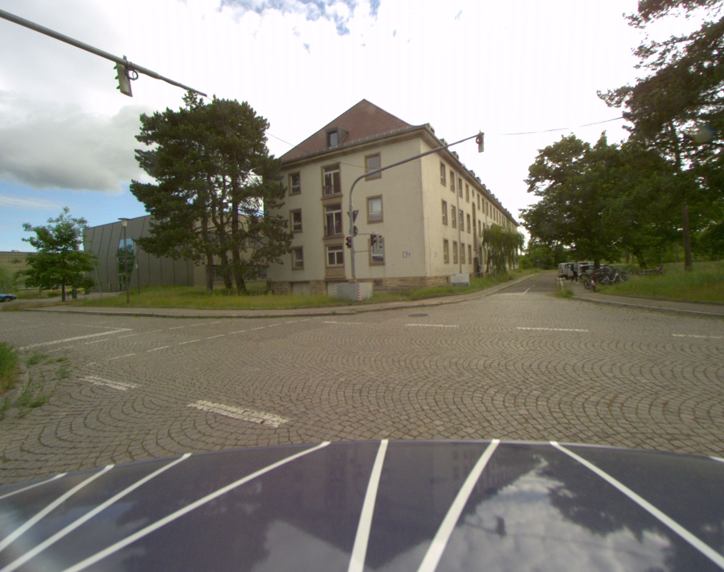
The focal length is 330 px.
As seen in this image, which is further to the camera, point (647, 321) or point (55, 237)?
point (55, 237)

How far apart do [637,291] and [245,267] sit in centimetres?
2417

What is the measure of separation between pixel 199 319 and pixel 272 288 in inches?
729

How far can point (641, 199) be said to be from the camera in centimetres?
1158

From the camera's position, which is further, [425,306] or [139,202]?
[139,202]

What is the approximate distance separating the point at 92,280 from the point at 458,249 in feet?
105

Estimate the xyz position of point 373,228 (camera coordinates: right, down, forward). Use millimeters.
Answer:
(1073, -4743, 26719)

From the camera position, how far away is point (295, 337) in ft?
30.2

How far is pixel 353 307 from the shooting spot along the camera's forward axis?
15.9 metres

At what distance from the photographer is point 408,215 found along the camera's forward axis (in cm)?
2496

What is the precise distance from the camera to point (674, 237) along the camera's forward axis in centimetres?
3988

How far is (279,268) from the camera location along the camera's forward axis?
32612 millimetres

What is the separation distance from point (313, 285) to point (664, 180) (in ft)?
81.7

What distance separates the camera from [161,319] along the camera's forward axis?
15.8 metres

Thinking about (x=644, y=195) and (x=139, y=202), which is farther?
(x=139, y=202)

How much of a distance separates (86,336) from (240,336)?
18.2 feet

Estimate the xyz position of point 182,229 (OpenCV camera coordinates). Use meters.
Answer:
(-14.88, -4.76, 28.60)

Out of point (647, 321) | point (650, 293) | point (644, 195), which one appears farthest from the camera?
point (650, 293)

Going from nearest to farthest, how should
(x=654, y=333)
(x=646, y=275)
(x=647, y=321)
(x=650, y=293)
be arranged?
(x=654, y=333) → (x=647, y=321) → (x=650, y=293) → (x=646, y=275)

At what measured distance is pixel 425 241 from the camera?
80.1ft

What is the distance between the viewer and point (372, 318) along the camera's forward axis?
40.8 ft

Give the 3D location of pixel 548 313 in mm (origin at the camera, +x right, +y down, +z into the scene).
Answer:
(6614, 962, 11146)

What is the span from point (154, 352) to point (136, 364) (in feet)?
3.60
